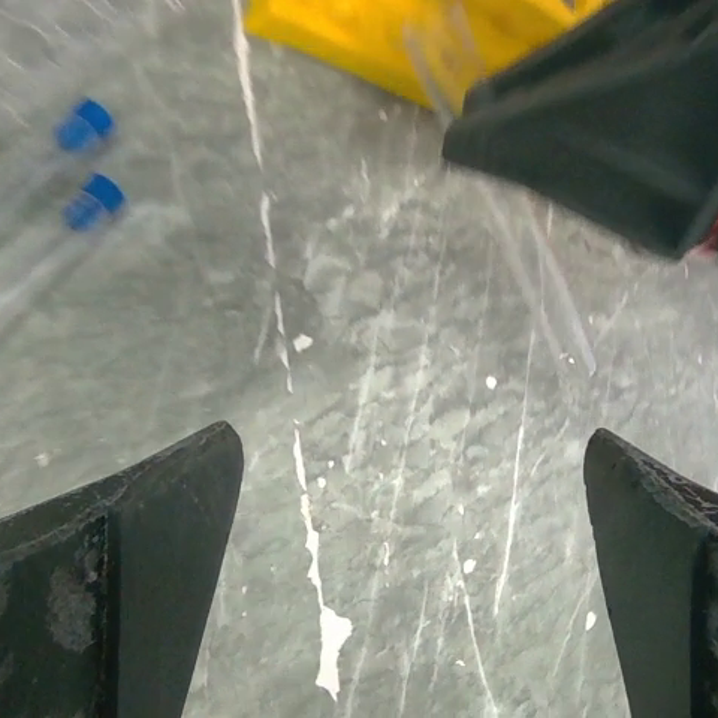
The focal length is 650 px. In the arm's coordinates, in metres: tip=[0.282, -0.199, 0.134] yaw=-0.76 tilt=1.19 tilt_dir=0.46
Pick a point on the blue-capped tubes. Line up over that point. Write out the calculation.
Blue-capped tubes: at (29, 262)
Spot straight below the gripper: (203, 449)
Error right in the picture ≈ -0.064 m
Error up in the picture ≈ 0.060 m
Picture right, in the arm's axes = (cos(yaw), sin(yaw)) = (cos(-0.76), sin(-0.76)) = (0.725, -0.689)
Picture up, in the arm's axes = (-sin(yaw), cos(yaw)) = (0.689, 0.725)
Move = error right × picture right + error up × picture up = -0.064 × (0.725, -0.689) + 0.060 × (0.689, 0.725) = (-0.005, 0.088) m
New position = tip + move = (0.282, -0.199) + (-0.005, 0.088) = (0.277, -0.111) m
Length of the move = √((-0.005)² + 0.088²) = 0.088 m
Lined up to begin with (within 0.02 m)? 0.088 ≥ 0.02, so no
